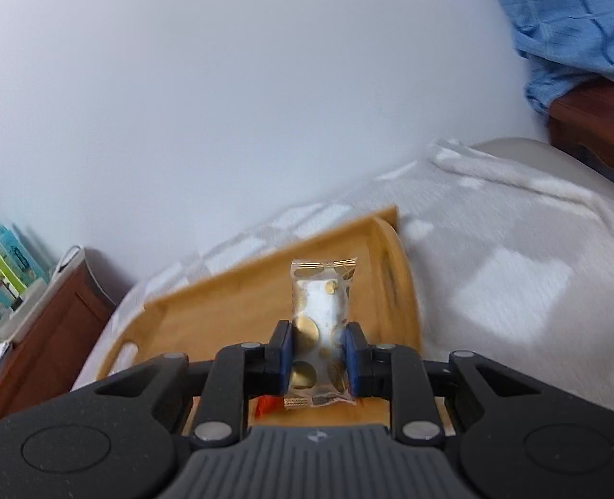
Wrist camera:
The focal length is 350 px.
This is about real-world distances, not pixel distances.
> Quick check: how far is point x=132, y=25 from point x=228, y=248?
0.433 m
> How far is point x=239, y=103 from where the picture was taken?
0.545 m
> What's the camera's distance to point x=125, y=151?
0.595 m
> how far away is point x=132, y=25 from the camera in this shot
0.464 m
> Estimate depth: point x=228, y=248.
0.598 m
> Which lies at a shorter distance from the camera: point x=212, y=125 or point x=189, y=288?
Point x=189, y=288
